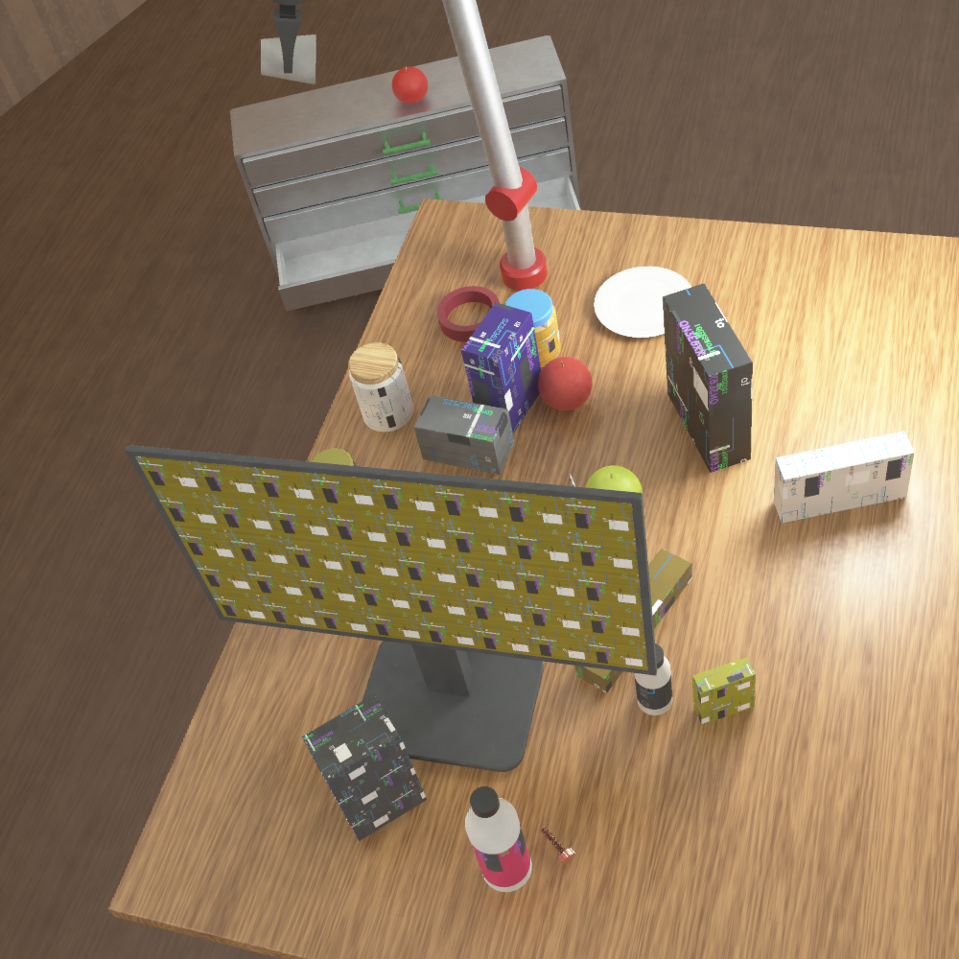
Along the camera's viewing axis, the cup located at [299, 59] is 2.02 m out.
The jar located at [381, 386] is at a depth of 1.90 m.
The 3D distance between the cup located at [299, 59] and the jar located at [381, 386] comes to 0.53 m.
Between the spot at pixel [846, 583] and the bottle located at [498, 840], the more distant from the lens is the spot at pixel [846, 583].
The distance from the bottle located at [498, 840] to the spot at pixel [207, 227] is 2.25 m.
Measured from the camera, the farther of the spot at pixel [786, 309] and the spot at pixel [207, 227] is the spot at pixel [207, 227].
